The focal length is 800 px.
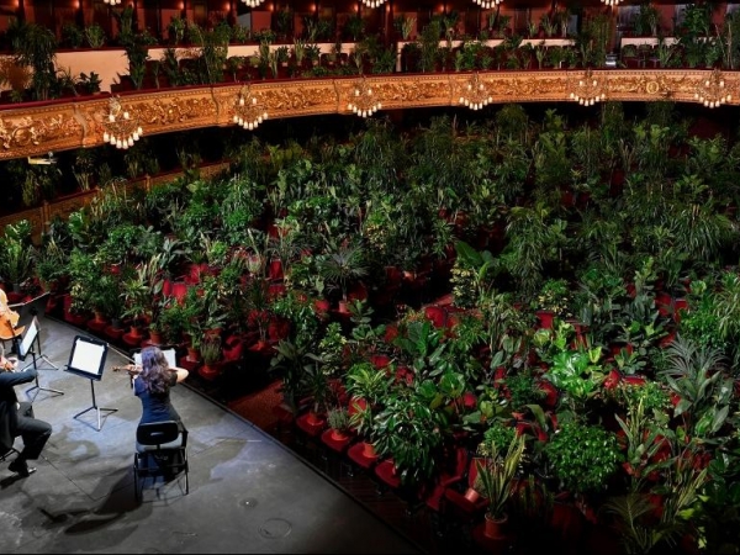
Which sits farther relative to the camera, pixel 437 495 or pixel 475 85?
pixel 475 85

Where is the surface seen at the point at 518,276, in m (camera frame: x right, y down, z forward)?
(2.05, -0.01, 11.08)

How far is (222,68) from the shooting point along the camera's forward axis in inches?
661

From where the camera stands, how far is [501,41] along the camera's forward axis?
23.1m

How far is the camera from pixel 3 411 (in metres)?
6.53

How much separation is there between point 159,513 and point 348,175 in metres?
9.49

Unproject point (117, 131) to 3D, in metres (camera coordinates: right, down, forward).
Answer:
(-4.46, -2.58, 14.02)

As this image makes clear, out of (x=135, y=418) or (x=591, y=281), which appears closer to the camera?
(x=135, y=418)

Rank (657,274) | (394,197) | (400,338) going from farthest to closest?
1. (394,197)
2. (657,274)
3. (400,338)

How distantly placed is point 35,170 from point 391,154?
682 cm

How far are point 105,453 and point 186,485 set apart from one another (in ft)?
3.37

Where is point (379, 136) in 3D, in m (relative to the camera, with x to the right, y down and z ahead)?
(0.20, -3.11, 17.57)

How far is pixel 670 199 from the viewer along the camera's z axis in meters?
13.3

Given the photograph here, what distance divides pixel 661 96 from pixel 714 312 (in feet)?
43.5

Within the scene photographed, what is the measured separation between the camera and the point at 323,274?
11.2 meters

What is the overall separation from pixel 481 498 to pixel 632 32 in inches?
759

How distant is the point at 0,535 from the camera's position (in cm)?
616

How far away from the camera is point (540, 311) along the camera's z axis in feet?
33.5

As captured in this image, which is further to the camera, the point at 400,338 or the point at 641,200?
the point at 641,200

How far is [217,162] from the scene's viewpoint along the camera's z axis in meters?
18.9

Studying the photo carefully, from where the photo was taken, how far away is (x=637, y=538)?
6030 millimetres

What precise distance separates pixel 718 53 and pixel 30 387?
717 inches

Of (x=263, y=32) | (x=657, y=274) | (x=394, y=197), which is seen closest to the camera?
(x=657, y=274)
